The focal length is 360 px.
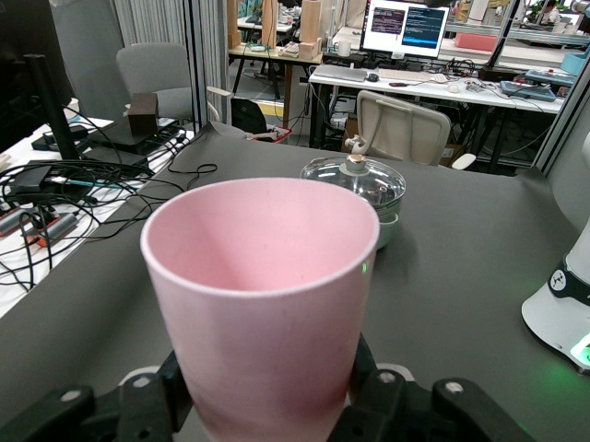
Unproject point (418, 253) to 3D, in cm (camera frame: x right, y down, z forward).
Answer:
(28.2, 6.8, 83.7)

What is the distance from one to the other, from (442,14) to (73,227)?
2447mm

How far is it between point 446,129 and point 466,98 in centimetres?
85.6

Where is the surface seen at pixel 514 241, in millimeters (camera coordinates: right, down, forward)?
(552, 43, 902)

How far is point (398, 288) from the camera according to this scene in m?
0.74

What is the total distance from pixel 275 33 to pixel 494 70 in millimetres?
1533

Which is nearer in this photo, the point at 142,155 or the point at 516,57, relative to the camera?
the point at 142,155

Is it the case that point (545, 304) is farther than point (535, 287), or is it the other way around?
point (535, 287)

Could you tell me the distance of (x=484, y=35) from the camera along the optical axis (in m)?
2.85

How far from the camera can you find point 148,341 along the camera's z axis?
23.41 inches

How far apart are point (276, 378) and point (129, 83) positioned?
215.2 centimetres

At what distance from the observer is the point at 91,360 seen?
0.56 metres

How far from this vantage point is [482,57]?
103.71 inches

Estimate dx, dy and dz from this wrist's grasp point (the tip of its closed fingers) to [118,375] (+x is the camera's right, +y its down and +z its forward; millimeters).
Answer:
(-264, 168, 378)

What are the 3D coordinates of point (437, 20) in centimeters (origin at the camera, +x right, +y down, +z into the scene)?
(89.8, -131.5, 227.8)

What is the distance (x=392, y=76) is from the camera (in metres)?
2.27

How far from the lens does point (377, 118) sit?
1545mm

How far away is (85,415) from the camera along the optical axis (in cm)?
10.3

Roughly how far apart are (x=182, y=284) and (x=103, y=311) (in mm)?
653

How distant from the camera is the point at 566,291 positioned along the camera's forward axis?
1.961 feet

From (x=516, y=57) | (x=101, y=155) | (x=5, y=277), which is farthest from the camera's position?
(x=516, y=57)

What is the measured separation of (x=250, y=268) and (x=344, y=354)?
6.2 centimetres

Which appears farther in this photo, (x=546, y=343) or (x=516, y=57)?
(x=516, y=57)

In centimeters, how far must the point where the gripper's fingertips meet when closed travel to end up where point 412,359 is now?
51.3

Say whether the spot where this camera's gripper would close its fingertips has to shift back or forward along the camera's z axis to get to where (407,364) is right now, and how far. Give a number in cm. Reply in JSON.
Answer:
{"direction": "forward", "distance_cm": 43.3}

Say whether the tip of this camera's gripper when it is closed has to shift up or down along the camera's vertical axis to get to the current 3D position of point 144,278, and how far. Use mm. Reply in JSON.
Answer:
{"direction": "down", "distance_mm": 44}

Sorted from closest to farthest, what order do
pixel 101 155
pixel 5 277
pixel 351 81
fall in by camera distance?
pixel 5 277, pixel 101 155, pixel 351 81
